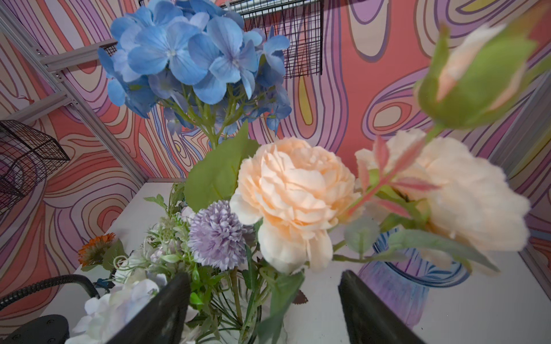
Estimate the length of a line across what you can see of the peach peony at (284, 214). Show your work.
True span ~ 7.1 cm
Opposite edges: (265, 259), (315, 146)
Span in the image = sqrt((315 - 265)**2 + (259 - 146)**2) = 124 px
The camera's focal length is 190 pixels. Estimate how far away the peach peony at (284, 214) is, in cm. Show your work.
Distance = focal length * true span / span in the image = 190 * 7.1 / 124 = 10.9 cm
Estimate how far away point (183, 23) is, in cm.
14.3
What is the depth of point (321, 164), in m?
0.118
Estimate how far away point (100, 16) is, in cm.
48.0
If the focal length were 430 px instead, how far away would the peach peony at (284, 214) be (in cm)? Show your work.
Distance = focal length * true span / span in the image = 430 * 7.1 / 124 = 24.6 cm
